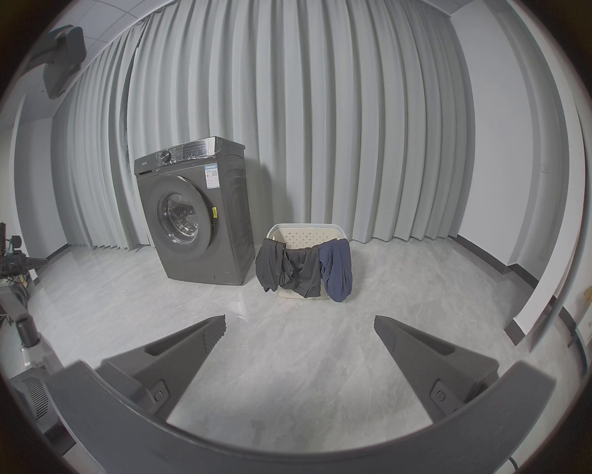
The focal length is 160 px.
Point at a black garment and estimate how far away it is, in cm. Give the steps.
Location: (294, 270)
Opposite edges: (255, 263), (320, 273)
Apparent size = sqrt((320 - 255)**2 + (273 - 263)**2) = 66 px
Physical size ~ 30.4 cm
Depth = focal length * physical size / apparent size = 160 * 30.4 / 66 = 73.7 cm
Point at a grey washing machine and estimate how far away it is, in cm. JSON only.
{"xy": [192, 186], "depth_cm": 64.3}
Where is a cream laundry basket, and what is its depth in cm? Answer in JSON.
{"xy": [299, 236], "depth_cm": 95.5}
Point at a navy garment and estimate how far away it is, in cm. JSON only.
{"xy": [334, 252], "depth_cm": 67.4}
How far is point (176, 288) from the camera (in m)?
0.898
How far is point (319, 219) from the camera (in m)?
1.344
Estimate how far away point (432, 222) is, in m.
1.376
